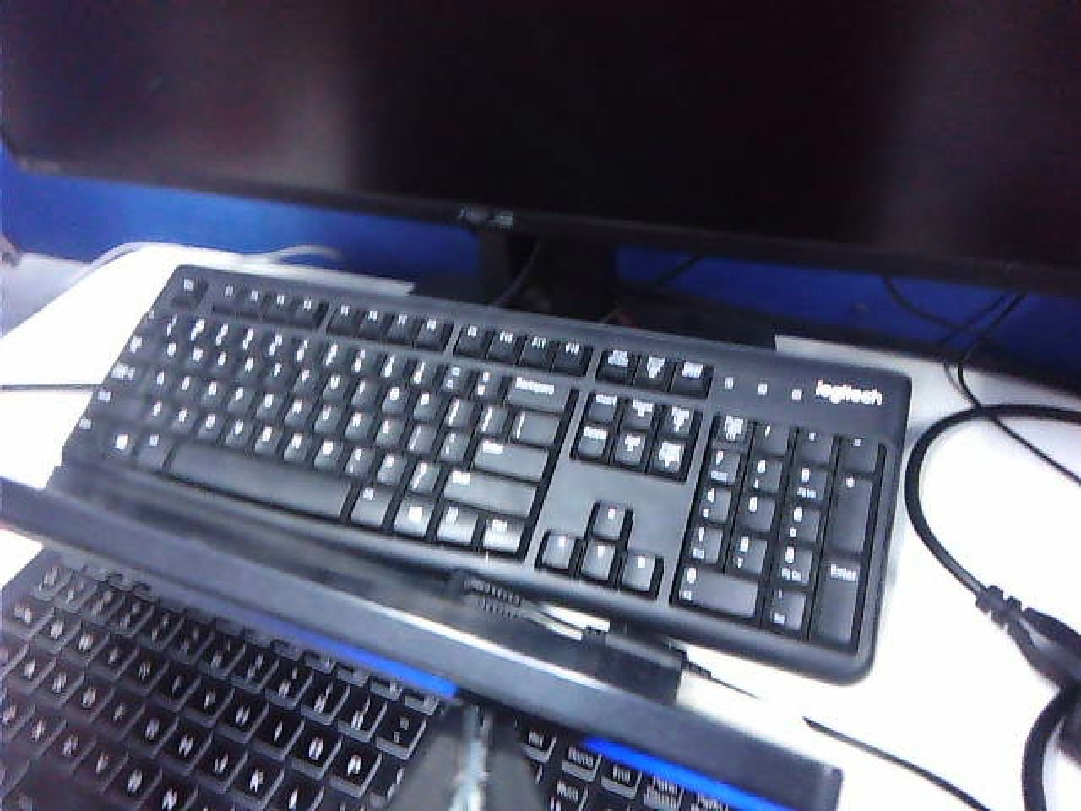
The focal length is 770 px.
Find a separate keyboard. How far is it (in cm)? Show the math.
Position in the image: (509, 457)
Endpoints: (94, 392), (886, 530)
Size in the image = √((886 - 94)² + (530 - 392)²) = 804 px
Real size ≈ 44.0 cm
Distance = focal length × real size / size in the image = 770 × 44.0 / 804 = 42.1 cm
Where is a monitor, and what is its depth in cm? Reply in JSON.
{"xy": [558, 100], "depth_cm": 30.2}
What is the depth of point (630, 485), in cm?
36.6
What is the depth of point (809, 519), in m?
0.339
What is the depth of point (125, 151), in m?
0.416
